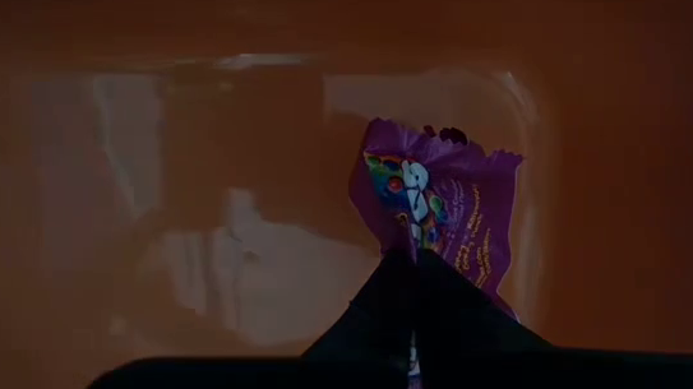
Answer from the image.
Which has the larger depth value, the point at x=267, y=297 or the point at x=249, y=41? The point at x=267, y=297
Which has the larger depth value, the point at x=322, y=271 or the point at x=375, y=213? The point at x=322, y=271
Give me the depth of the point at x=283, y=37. About 14.0 centimetres
